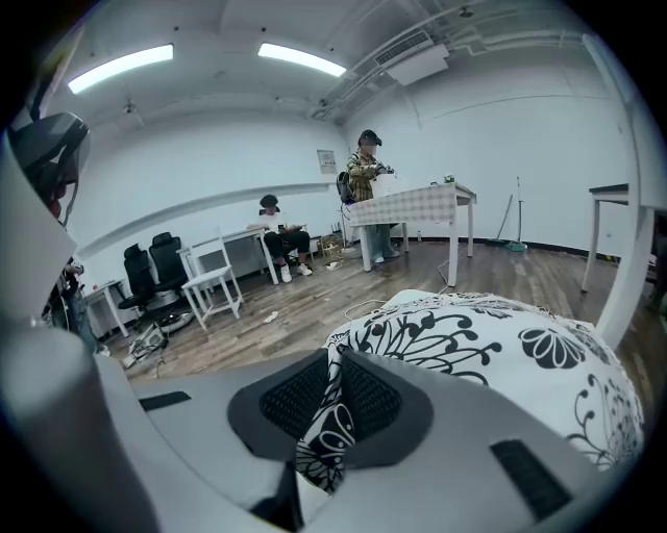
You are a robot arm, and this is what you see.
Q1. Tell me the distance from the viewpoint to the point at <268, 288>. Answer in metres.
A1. Approx. 1.857 m.

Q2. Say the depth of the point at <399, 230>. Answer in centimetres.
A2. Approx. 316.2 cm.

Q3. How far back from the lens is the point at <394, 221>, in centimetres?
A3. Approx. 125.5 cm.

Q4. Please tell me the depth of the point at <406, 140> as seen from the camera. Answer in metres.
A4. Approx. 2.226 m.

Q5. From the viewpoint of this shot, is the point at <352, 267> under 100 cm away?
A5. No.

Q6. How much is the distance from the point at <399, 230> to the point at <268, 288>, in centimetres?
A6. Approx. 278.9 cm.

